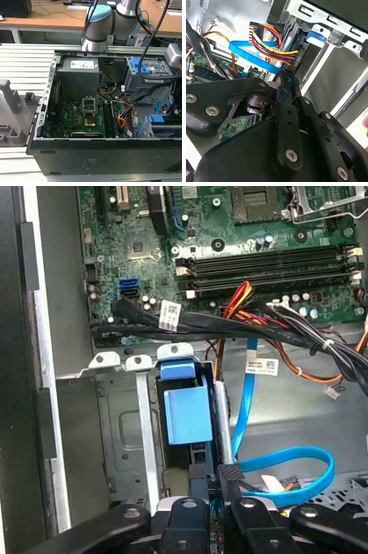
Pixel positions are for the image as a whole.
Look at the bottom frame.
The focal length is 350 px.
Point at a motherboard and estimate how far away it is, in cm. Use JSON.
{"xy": [263, 220], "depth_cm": 31.0}
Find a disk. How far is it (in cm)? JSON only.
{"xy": [186, 414], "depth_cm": 16.7}
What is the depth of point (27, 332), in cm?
15.3
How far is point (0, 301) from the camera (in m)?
0.152
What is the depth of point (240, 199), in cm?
31.2
